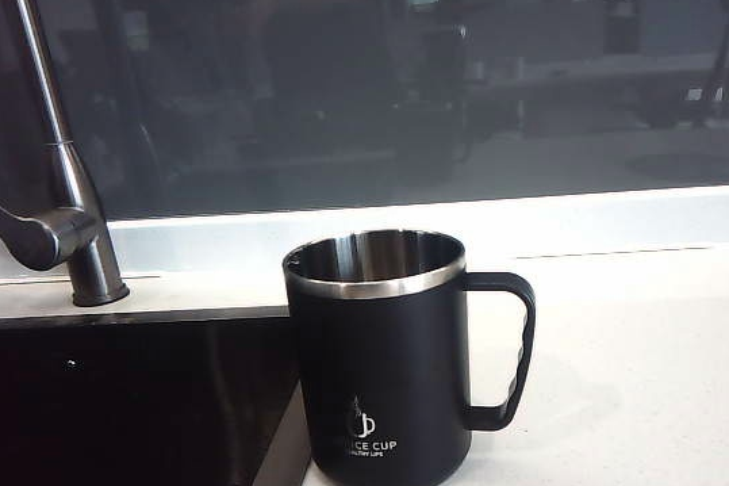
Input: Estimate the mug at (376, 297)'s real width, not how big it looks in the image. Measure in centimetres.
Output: The real width of the mug at (376, 297) is roughly 10.7 cm.
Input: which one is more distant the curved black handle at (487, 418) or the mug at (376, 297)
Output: As for the curved black handle at (487, 418) and the mug at (376, 297), the farther away is the curved black handle.
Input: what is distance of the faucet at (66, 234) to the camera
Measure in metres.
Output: The z-distance from the camera to the faucet at (66, 234) is 0.507 m.
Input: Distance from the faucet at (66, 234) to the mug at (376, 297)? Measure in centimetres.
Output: The estimated distance from the faucet at (66, 234) to the mug at (376, 297) is 38.1 cm.
